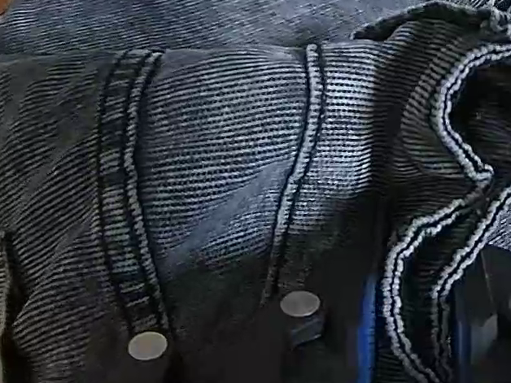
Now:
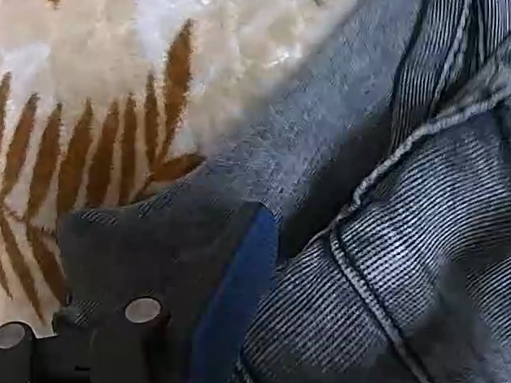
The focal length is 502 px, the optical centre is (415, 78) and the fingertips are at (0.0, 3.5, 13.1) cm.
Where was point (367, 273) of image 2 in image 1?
[329, 83]
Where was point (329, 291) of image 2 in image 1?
[281, 76]
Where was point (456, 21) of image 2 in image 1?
out of view
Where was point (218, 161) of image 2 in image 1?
out of view
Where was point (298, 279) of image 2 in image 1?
[256, 51]
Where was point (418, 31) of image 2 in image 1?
out of view
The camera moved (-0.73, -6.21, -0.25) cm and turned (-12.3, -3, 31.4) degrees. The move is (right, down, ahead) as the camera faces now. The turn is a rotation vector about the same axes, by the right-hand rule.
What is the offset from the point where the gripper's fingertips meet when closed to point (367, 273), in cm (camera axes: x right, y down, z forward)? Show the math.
In image 1: (329, 83)
Lens distortion: significant, but it mostly cancels in the depth
With the camera's turn undone = (329, 83) rotated by (12.3, 3, -31.4) degrees = (340, 17)
Shift in y = 17 - 273 = -256 px
Pixels from centre = 17 - 78 = -61 px
Depth = (focal length * move down - pixels from centre * move ahead) / shift = (502 * (-6.21) - (-61) * (-0.25)) / (-256) = (-3117.42 - 15.25) / (-256) = -3132.67 / (-256) = 12.2 cm
Right of the camera: about -1.2 cm
Down from the camera: about 5.1 cm
Offset = (right, down, depth) - fingertips = (-1.2, 5.1, 12.2) - (0.0, 3.5, 13.1) = (-1.2, 1.6, -0.9) cm
Would the fingertips close on that exact spot? maybe
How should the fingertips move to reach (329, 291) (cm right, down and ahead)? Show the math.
In image 1: (281, 76)
Lens distortion: significant, but it mostly cancels in the depth
With the camera's turn undone = (281, 76) rotated by (12.3, 3, -31.4) degrees = (296, 36)
Shift in y = 36 - 291 = -255 px
Pixels from centre = 36 - 78 = -42 px
Depth = (focal length * move down - pixels from centre * move ahead) / shift = (502 * (-6.21) - (-42) * (-0.25)) / (-255) = (-3117.42 - 10.5) / (-255) = -3127.92 / (-255) = 12.3 cm
Right of the camera: about -2.3 cm
Down from the camera: about 5.6 cm
Offset = (right, down, depth) - fingertips = (-2.3, 5.6, 12.3) - (0.0, 3.5, 13.1) = (-2.3, 2.1, -0.8) cm
Would the fingertips close on that exact spot? no
